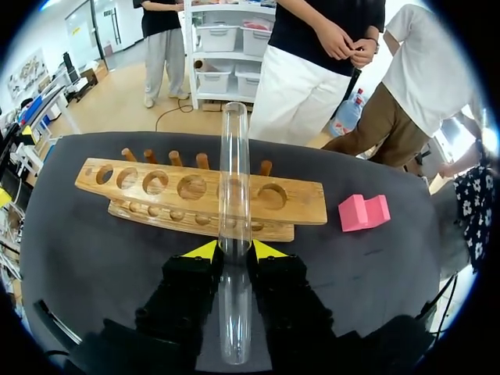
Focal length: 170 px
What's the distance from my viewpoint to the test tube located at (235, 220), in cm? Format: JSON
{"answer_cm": 9.8}
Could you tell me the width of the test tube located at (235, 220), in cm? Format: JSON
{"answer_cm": 1.9}
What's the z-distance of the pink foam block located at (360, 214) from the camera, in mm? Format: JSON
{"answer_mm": 168}
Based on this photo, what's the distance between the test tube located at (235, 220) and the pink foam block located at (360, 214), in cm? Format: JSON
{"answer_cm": 17.3}
